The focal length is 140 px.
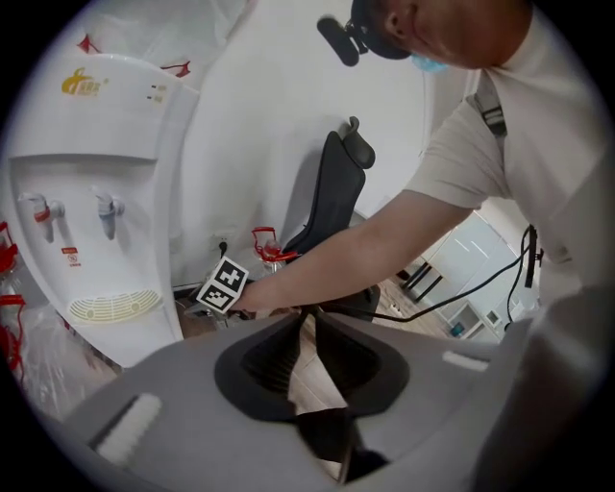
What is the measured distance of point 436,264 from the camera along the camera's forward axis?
2.34 metres

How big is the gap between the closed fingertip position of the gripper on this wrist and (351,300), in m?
0.62

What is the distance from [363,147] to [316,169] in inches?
12.23

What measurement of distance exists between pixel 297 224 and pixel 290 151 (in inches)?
17.09

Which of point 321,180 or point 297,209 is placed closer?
point 321,180

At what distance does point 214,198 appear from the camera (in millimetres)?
470

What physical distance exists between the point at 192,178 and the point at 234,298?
0.41m

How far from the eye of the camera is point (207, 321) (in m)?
0.59

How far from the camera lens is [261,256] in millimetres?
517

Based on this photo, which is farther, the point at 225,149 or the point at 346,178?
the point at 346,178

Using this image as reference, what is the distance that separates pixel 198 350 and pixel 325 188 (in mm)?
646

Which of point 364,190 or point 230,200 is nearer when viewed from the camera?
point 230,200

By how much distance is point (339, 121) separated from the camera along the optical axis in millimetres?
572

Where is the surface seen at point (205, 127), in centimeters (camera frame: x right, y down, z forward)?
(-29.6, -33.9, 29.9)

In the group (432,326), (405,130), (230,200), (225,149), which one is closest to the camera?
(225,149)

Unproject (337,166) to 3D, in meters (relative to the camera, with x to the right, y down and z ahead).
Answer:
(0.141, -0.356, 0.614)

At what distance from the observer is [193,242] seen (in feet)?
1.67

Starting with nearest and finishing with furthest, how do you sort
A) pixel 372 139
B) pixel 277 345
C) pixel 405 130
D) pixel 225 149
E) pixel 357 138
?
pixel 277 345 < pixel 225 149 < pixel 357 138 < pixel 372 139 < pixel 405 130

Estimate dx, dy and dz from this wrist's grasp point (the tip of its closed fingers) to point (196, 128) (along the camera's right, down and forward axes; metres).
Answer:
(-0.323, -0.383, 0.174)

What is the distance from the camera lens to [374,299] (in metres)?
0.74

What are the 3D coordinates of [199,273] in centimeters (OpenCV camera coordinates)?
(-53.2, 14.7, 61.3)

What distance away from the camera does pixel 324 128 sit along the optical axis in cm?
55.5

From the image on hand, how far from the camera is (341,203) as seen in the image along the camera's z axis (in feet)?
2.54

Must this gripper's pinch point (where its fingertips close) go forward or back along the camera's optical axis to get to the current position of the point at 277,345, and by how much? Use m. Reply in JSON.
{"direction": "back", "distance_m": 0.034}

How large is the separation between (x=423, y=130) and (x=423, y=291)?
2797 mm

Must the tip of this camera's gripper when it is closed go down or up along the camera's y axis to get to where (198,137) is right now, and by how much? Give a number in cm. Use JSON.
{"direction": "up", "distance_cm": 36.4}

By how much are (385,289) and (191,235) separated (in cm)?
242.9
